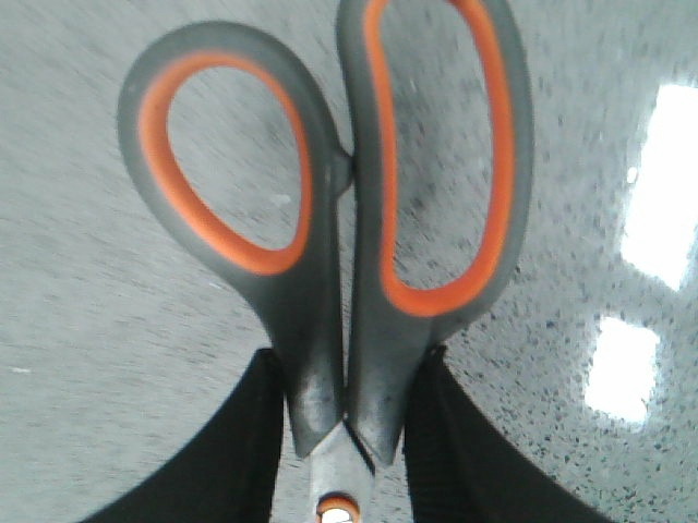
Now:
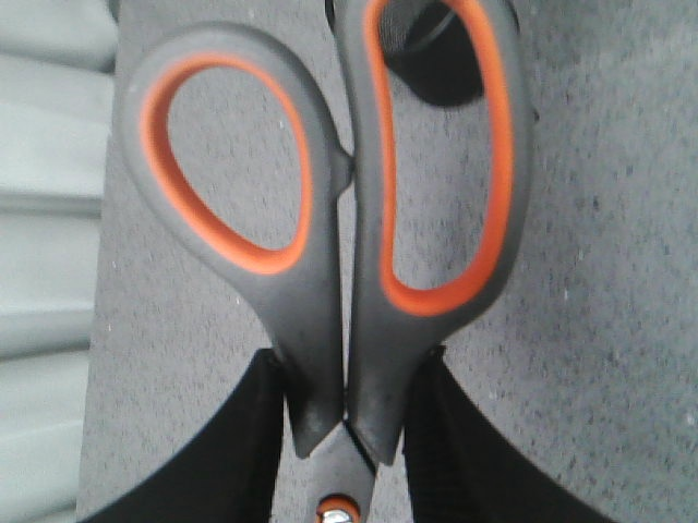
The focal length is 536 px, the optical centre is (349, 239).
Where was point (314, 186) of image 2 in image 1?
moved
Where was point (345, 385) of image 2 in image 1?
moved
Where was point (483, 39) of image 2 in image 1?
moved
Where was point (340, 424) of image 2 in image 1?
moved
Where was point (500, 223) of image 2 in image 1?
moved
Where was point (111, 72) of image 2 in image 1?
out of view
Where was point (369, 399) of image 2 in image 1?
moved
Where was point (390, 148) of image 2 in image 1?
moved
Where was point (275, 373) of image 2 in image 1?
on the gripper
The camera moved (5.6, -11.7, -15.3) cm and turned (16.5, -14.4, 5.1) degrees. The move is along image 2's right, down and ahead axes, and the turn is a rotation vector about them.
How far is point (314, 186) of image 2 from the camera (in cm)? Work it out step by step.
Same point in image 1: it moved, so can't triangulate
Depth ≈ 9.9 cm
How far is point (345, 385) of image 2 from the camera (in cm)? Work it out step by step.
Same point in image 1: it moved, so can't triangulate
Depth ≈ 11.8 cm
